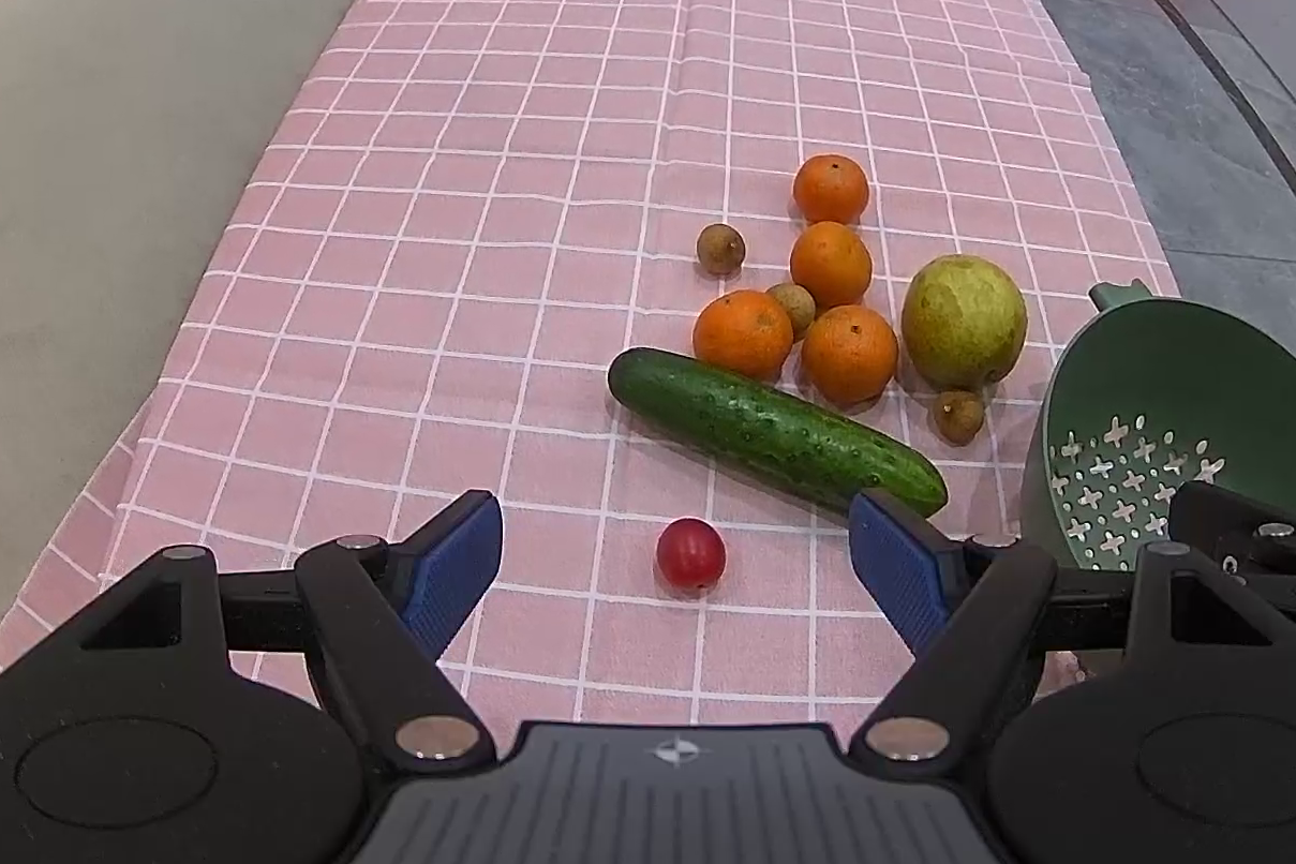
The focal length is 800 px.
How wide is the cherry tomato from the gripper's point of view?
30 millimeters
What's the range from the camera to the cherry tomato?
314 millimeters
